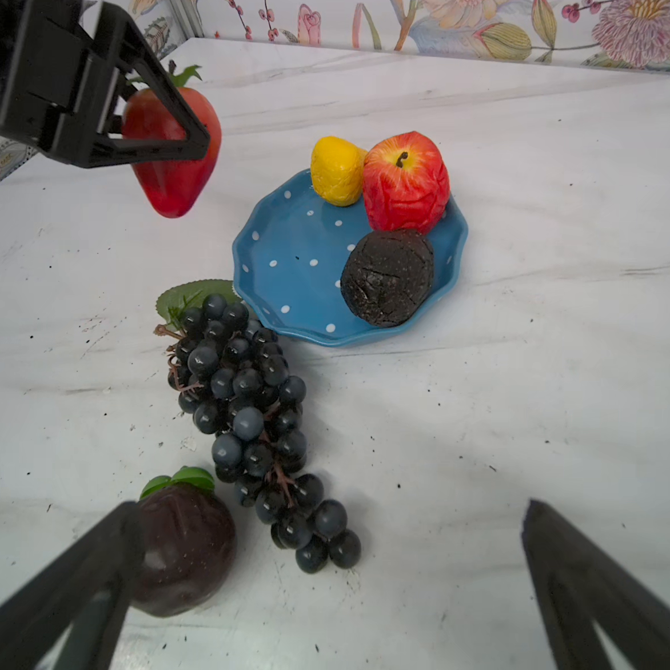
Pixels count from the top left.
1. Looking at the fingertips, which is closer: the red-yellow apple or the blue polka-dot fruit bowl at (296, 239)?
The red-yellow apple
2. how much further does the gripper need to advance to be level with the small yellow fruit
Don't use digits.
Twenty-eight centimetres
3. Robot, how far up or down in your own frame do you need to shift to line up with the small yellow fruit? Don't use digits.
Up five centimetres
